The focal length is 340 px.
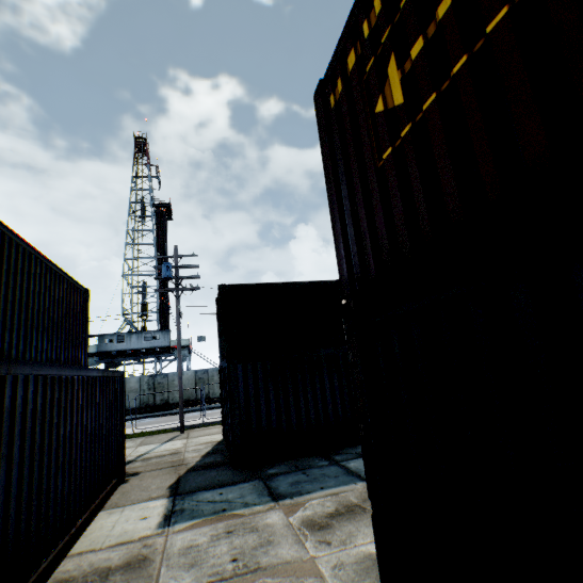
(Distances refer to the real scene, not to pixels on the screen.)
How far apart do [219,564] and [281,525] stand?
1.26 m

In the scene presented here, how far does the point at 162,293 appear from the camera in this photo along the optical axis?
42.9 metres

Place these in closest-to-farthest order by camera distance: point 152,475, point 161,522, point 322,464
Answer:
point 161,522 < point 322,464 < point 152,475

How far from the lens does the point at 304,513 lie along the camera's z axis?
239 inches

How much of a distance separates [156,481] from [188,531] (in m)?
3.88

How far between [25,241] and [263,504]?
7713 millimetres

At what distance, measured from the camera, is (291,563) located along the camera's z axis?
4558 mm

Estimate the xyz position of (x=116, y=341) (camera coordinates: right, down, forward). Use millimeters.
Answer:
(-18048, 5205, 35594)

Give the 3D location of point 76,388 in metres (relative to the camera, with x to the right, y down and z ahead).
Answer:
(-4.02, 1.82, 6.45)

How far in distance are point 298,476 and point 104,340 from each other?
33403mm

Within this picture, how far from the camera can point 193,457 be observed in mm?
11424

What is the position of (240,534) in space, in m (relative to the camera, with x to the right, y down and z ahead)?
(-0.83, 3.94, 5.56)

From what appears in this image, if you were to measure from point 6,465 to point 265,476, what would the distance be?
568 centimetres

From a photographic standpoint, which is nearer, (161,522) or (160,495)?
(161,522)

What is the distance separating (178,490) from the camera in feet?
26.8

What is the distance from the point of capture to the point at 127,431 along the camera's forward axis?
20425 millimetres

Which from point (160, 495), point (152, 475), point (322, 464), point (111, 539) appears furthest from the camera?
point (152, 475)

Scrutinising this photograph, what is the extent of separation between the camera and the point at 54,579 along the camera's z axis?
4.90 m

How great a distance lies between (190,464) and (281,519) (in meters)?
5.71

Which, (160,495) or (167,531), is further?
(160,495)

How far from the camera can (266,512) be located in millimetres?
6310

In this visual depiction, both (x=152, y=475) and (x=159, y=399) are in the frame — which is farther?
(x=159, y=399)

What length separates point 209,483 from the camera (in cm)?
845
